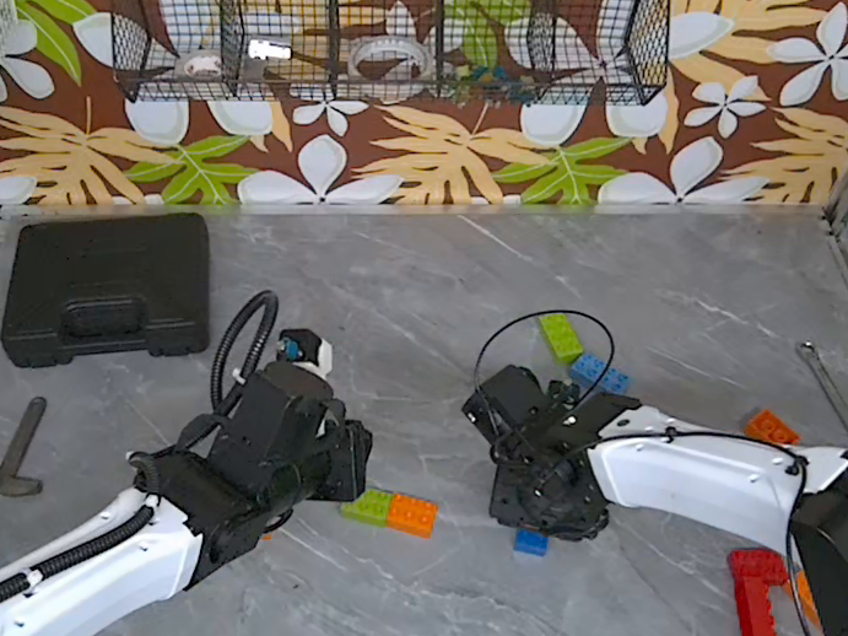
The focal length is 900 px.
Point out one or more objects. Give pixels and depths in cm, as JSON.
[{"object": "black plastic tool case", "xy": [136, 289], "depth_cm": 107.1}, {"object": "grey allen key", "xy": [9, 478], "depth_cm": 97.2}]
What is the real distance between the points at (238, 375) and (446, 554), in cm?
37.9
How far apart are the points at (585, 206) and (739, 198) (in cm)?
21.1
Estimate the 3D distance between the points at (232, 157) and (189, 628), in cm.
61.2
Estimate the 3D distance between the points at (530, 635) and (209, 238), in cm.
62.2
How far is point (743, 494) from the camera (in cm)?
54.6
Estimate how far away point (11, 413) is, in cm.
102.9
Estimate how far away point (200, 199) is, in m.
1.265
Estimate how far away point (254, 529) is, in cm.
63.9
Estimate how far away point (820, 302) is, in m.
1.143
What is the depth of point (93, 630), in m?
0.531
